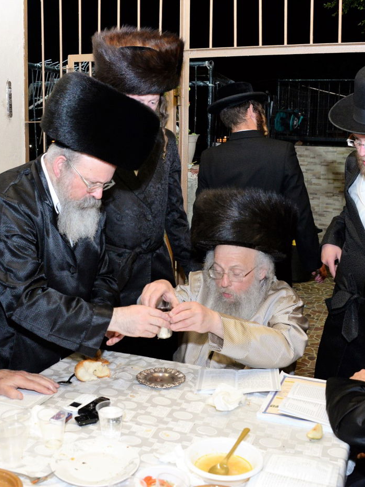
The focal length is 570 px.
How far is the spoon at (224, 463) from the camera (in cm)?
118.9
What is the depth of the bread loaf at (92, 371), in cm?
168.1
